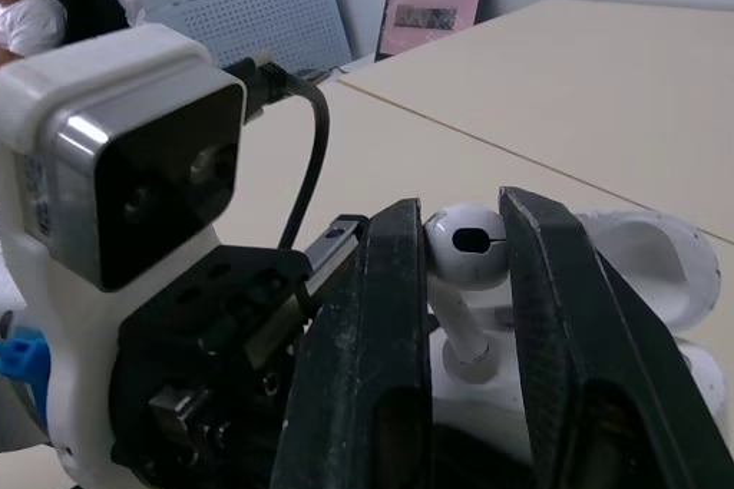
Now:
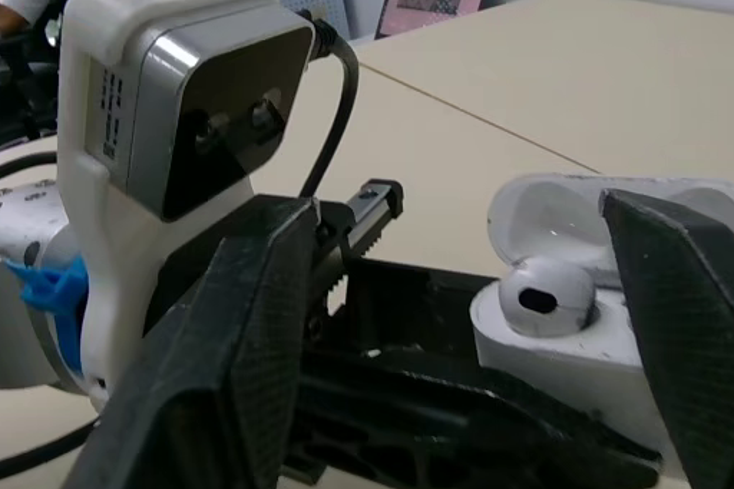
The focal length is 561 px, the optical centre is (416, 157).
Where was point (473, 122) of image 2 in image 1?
[470, 141]
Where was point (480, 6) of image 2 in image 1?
[476, 20]
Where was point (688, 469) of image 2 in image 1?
on the gripper
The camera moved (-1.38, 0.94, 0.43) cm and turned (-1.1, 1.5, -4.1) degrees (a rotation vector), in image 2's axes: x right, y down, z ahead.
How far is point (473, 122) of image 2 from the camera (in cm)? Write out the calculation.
Same point in image 1: (470, 141)
Lens distortion: small
With the camera's turn undone = (470, 141) rotated by (1.1, -1.5, 4.1) degrees = (457, 134)
Shift in x = 457 - 473 = -16 px
Pixels from centre = 457 - 416 = 41 px
Depth = (focal length × move right - pixels from centre × move ahead) / shift = (561 × (-1.38) - 41 × 0.43) / (-16) = (-774.18 - 17.63) / (-16) = -791.81 / (-16) = 49.5 cm
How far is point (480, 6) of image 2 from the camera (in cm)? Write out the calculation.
Same point in image 1: (476, 20)
Lens distortion: small
With the camera's turn undone = (476, 20) rotated by (1.1, -1.5, 4.1) degrees = (471, 13)
Shift in x = 471 - 480 = -9 px, too small to triangulate
Depth ≈ 94.2 cm
